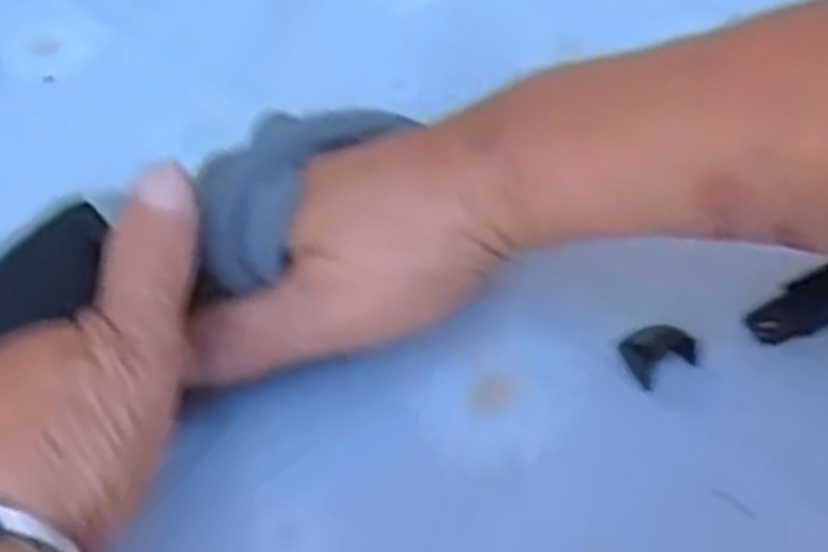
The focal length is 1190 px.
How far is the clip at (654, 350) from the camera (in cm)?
35.1
